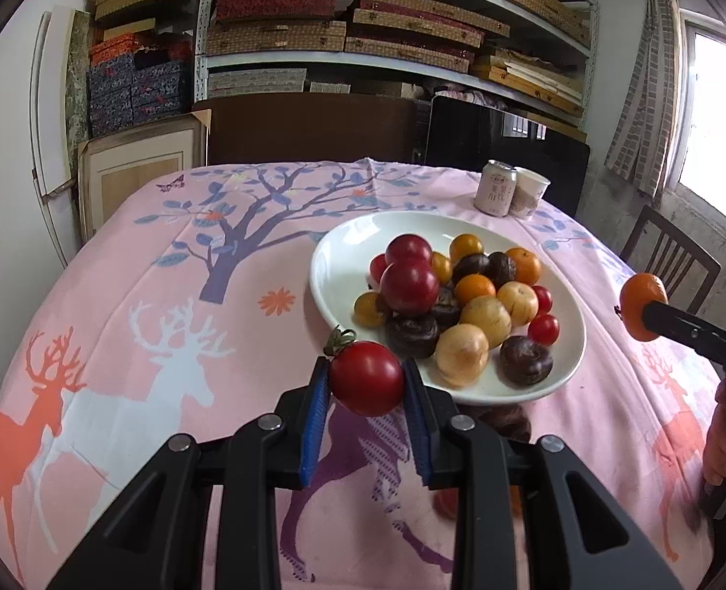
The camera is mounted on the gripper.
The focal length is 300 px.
Q1. Am I right that the paper cup at column 528, row 191 is closer to the camera than the white plate at column 335, row 268, or not?
A1. No.

Q2. what's the real distance the paper cup at column 528, row 191 to the drink can at column 495, row 188
Answer in m.
A2. 0.070 m.

Q3. Farther one, the red tomato at column 367, row 378 or the spot at column 251, row 81?
A3. The spot at column 251, row 81.

Q4. Guess how far the drink can at column 495, row 188 is from the lens. Answer in m.
A4. 0.453 m.

Q5. Need to know how much deeper the spot at column 412, row 129 is than the spot at column 322, row 257. Answer in m.
A5. 0.837 m.

